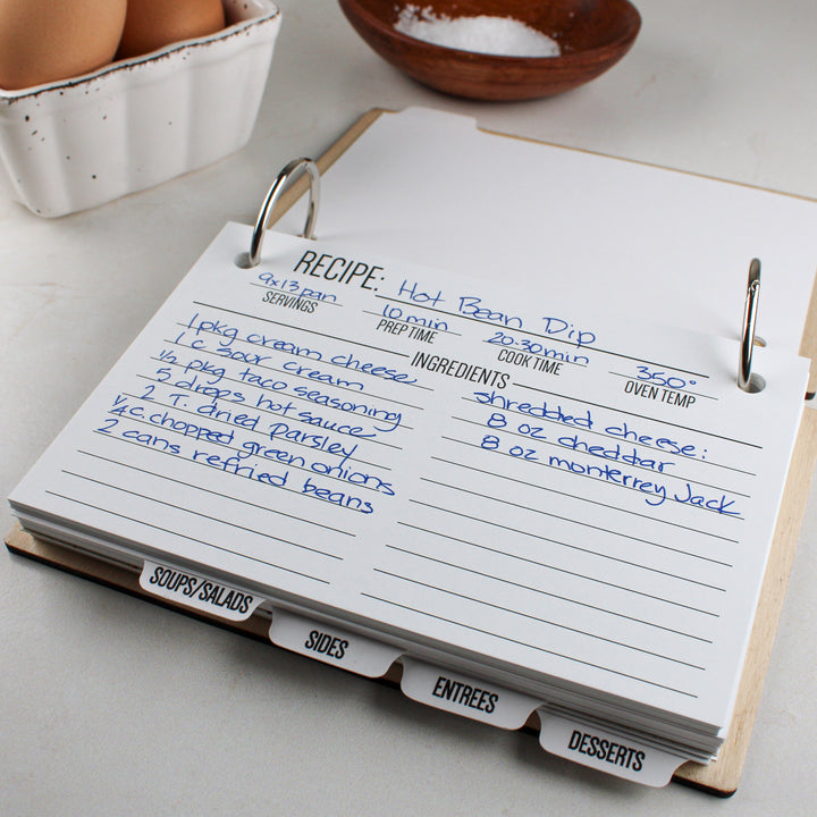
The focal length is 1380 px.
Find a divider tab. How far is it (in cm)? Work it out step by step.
Location: (465, 695)
Edge pixels: (403, 675), (529, 715)
Apparent size = √((529 − 403)² + (715 − 675)²) = 132 px
True size ≈ 2.8 cm
Depth = focal length × true size / apparent size = 1380 × 2.8 / 132 = 29.3 cm
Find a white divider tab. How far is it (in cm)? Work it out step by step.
Location: (606, 750)
Edge pixels: (541, 729), (673, 773)
Apparent size = √((673 − 541)² + (773 − 729)²) = 139 px
True size ≈ 2.9 cm
Depth = focal length × true size / apparent size = 1380 × 2.9 / 139 = 28.8 cm
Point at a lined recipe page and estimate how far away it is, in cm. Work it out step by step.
Location: (443, 463)
Edge pixels: (97, 395), (772, 531)
Apparent size = √((772 − 97)² + (531 − 395)²) = 689 px
True size ≈ 15.9 cm
Depth = focal length × true size / apparent size = 1380 × 15.9 / 689 = 31.8 cm
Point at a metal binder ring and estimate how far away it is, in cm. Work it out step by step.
Location: (749, 333)
Edge pixels: (747, 390), (754, 259)
Apparent size = √((754 − 747)² + (390 − 259)²) = 131 px
True size ≈ 3.1 cm
Depth = focal length × true size / apparent size = 1380 × 3.1 / 131 = 32.7 cm
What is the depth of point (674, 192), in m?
0.445
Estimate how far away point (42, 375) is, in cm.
37.1
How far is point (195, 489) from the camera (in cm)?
31.3
